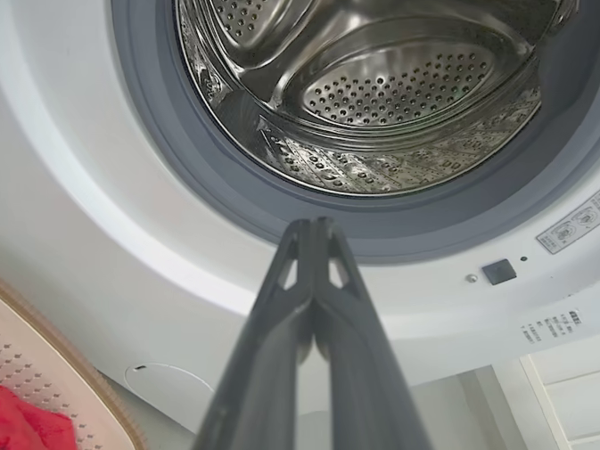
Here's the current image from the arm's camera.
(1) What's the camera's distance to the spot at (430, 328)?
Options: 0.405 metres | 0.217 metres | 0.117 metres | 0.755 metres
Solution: 0.405 metres
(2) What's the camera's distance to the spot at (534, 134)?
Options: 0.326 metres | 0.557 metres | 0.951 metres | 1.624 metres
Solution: 0.326 metres
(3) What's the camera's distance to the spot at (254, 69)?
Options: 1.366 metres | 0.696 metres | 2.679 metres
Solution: 0.696 metres
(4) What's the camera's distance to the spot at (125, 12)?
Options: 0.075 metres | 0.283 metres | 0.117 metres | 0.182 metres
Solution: 0.283 metres
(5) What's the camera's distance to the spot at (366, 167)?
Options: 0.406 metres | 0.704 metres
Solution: 0.704 metres
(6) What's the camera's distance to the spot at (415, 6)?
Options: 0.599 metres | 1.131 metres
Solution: 0.599 metres
